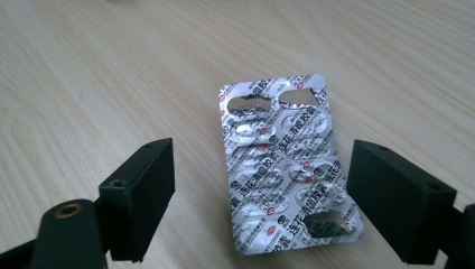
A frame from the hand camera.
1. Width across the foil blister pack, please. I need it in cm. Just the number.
5.7
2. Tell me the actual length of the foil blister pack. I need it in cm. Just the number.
8.3
